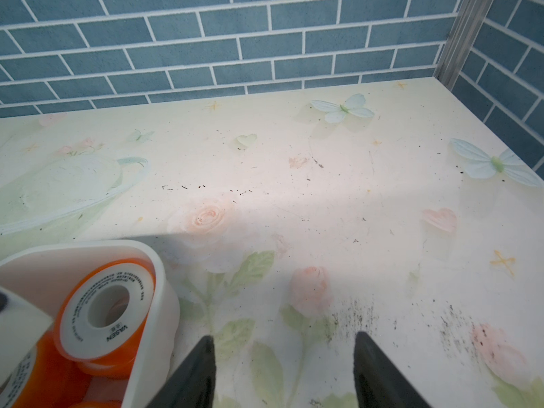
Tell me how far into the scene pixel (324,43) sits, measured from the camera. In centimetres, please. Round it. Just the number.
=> 46
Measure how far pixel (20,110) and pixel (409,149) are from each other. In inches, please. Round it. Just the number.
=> 31
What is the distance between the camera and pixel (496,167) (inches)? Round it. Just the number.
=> 12
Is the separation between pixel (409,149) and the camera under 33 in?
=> yep
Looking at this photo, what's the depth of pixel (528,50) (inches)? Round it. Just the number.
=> 14
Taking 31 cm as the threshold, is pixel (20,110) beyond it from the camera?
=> yep
